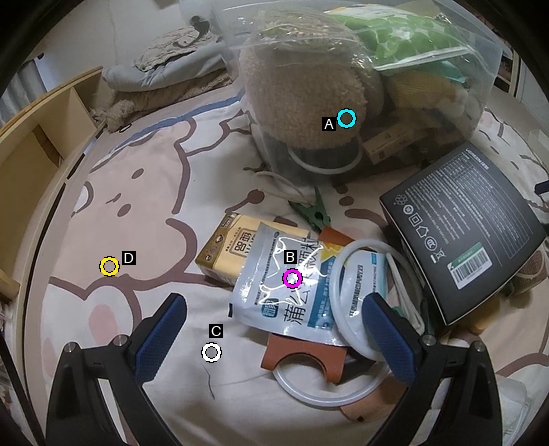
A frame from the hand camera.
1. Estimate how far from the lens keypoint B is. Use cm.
12.2 cm
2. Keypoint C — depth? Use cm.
13.0 cm
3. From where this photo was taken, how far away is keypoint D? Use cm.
17.9 cm
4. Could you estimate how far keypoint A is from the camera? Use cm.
14.3 cm
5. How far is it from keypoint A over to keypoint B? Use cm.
12.9 cm
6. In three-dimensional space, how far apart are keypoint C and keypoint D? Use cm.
15.2 cm
